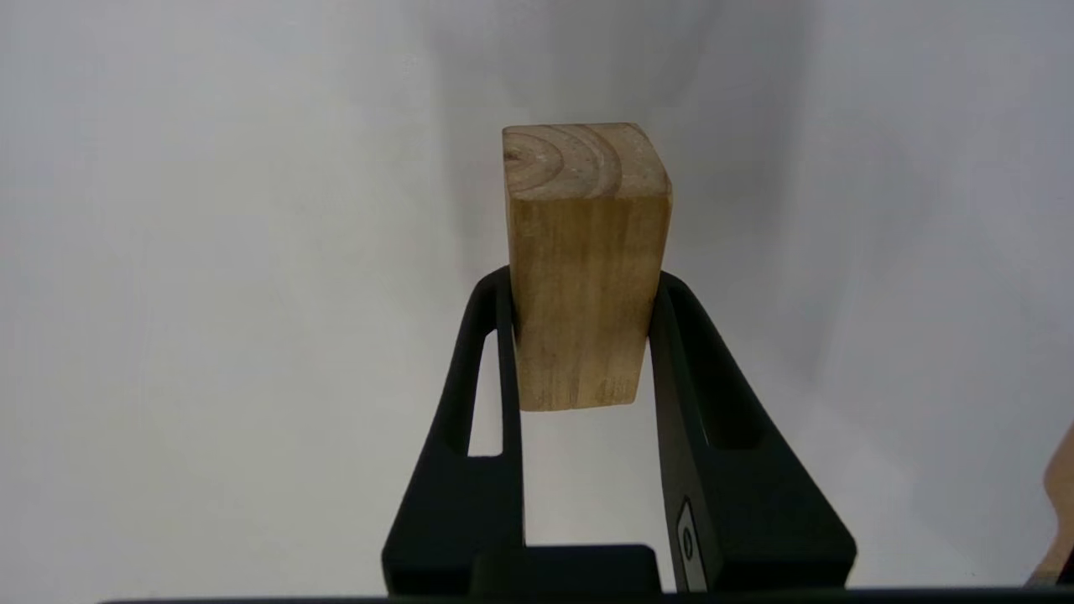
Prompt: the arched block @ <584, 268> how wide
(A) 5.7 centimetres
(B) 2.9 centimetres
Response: (B)

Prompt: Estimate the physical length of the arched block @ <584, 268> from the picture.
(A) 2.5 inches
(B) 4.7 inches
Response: (A)

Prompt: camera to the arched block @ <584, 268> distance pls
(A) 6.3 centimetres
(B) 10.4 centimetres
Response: (B)

